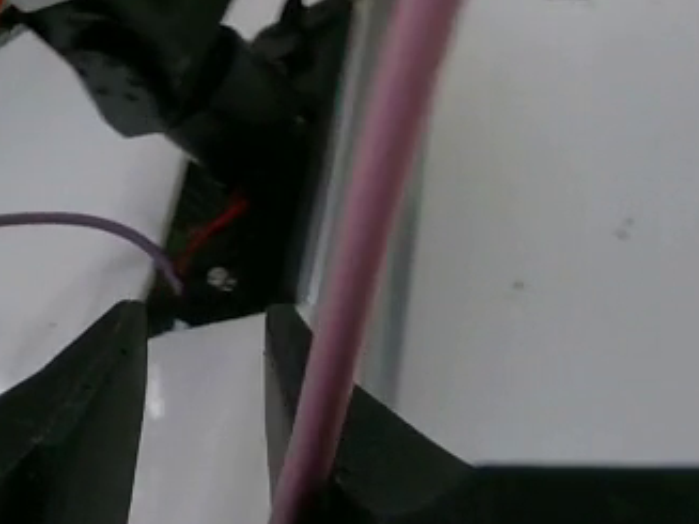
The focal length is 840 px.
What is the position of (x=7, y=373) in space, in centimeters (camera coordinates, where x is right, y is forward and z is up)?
(-20.7, 48.9, -6.8)

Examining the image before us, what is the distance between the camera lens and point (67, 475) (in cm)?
8.0

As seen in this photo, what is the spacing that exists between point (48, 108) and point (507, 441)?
0.533 metres

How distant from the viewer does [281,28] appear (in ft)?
1.549

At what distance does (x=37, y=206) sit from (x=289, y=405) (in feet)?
1.758

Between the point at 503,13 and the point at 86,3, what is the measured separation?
18.9 cm

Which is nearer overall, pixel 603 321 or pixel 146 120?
pixel 603 321

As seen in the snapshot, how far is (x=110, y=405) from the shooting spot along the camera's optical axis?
104 mm

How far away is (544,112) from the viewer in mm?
344

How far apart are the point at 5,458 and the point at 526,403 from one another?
227 millimetres

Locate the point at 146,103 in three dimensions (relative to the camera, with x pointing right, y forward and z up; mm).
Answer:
(-88, 352, 68)

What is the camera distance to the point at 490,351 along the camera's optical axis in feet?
0.990

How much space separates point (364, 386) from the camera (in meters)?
0.327

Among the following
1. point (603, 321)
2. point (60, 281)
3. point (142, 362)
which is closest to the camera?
point (142, 362)

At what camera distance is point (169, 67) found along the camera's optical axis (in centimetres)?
33.6

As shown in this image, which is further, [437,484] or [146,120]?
[146,120]

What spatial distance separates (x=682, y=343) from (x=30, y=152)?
53.4 cm

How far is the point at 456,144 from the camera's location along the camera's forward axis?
14.37 inches

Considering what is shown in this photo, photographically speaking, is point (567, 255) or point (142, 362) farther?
point (567, 255)

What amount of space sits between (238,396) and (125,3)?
0.167 meters

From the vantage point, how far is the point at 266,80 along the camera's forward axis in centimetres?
39.5

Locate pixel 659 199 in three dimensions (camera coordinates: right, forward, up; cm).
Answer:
(10.2, 29.3, 2.1)

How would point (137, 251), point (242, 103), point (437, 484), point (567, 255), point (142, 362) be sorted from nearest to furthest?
point (437, 484) → point (142, 362) → point (567, 255) → point (242, 103) → point (137, 251)
